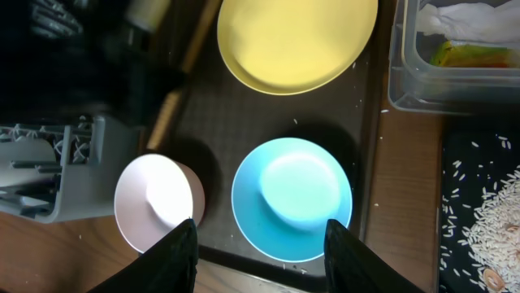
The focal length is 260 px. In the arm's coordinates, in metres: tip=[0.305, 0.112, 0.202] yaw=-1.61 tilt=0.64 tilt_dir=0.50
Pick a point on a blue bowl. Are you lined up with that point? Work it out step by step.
Blue bowl: pixel (291, 194)
Where the gripper would land if lowered vertically: (325, 196)
Gap right in the picture ≈ -0.038 m
Gap up in the picture ≈ 0.003 m
Picture right, in the arm's axes = (cos(yaw), sin(yaw)) = (cos(-1.61), sin(-1.61)) = (-0.039, -0.999)
Picture up, in the arm's axes = (-sin(yaw), cos(yaw)) = (0.999, -0.039)
Move = gap right × picture right + gap up × picture up = -0.038 × (-0.039, -0.999) + 0.003 × (0.999, -0.039) = (0.004, 0.038) m
New position = tip + move = (0.305, 0.112) + (0.004, 0.038) = (0.309, 0.150) m
Distance to move = √(0.004² + 0.038²) = 0.038 m
Lined up (within 0.02 m)? 0.038 ≥ 0.02, so no
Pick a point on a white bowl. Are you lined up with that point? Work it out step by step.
White bowl: pixel (159, 191)
Where the gripper would land if lowered vertically: (325, 196)
Gap right in the picture ≈ -0.220 m
Gap up in the picture ≈ -0.001 m
Picture right, in the arm's axes = (cos(yaw), sin(yaw)) = (cos(-1.61), sin(-1.61)) = (-0.039, -0.999)
Picture up, in the arm's axes = (-sin(yaw), cos(yaw)) = (0.999, -0.039)
Move = gap right × picture right + gap up × picture up = -0.220 × (-0.039, -0.999) + (-0.001) × (0.999, -0.039) = (0.008, 0.220) m
New position = tip + move = (0.305, 0.112) + (0.008, 0.220) = (0.313, 0.332) m
Distance to move = √(0.008² + 0.220²) = 0.220 m
Lined up (within 0.02 m)? 0.220 ≥ 0.02, so no
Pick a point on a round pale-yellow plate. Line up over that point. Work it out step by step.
Round pale-yellow plate: pixel (293, 41)
Where the gripper would land if lowered vertically: (325, 196)
Gap right in the picture ≈ -0.033 m
Gap up in the picture ≈ 0.182 m
Picture right, in the arm's axes = (cos(yaw), sin(yaw)) = (cos(-1.61), sin(-1.61)) = (-0.039, -0.999)
Picture up, in the arm's axes = (-sin(yaw), cos(yaw)) = (0.999, -0.039)
Move = gap right × picture right + gap up × picture up = -0.033 × (-0.039, -0.999) + 0.182 × (0.999, -0.039) = (0.183, 0.026) m
New position = tip + move = (0.305, 0.112) + (0.183, 0.026) = (0.488, 0.138) m
Distance to move = √(0.183² + 0.026²) = 0.185 m
Lined up before the move (within 0.02 m)? 0.185 ≥ 0.02, so no
